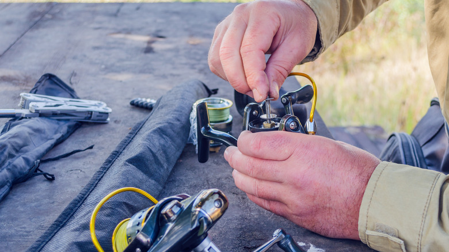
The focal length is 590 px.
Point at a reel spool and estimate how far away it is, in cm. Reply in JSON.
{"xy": [218, 117], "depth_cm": 62.0}
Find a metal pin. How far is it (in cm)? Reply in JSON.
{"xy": [267, 109], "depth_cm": 50.7}
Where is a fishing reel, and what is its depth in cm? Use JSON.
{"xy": [258, 118], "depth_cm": 51.8}
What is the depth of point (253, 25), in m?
0.508
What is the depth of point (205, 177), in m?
0.582
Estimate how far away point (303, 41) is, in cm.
54.1
